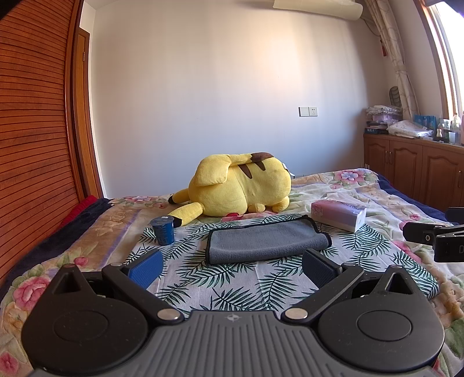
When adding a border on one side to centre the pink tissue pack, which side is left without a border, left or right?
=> left
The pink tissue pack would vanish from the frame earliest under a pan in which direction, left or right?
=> left
